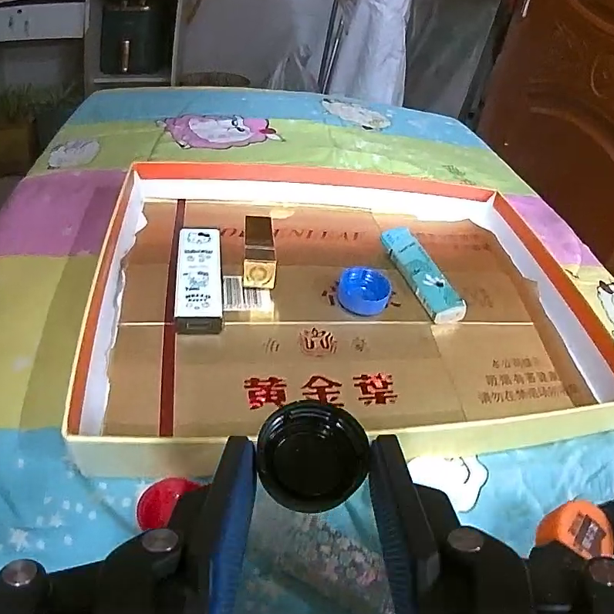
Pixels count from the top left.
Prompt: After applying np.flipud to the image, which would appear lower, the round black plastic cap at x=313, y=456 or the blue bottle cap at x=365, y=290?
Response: the blue bottle cap

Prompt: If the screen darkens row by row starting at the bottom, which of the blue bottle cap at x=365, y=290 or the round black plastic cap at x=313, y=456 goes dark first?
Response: the round black plastic cap

